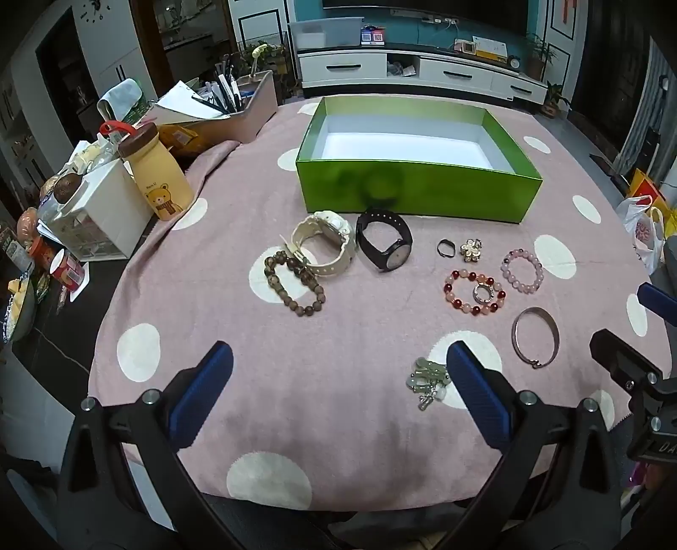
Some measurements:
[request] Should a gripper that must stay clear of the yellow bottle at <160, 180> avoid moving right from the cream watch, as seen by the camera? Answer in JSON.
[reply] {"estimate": "no"}
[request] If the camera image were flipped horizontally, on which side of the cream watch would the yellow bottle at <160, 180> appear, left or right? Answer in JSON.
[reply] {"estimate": "right"}
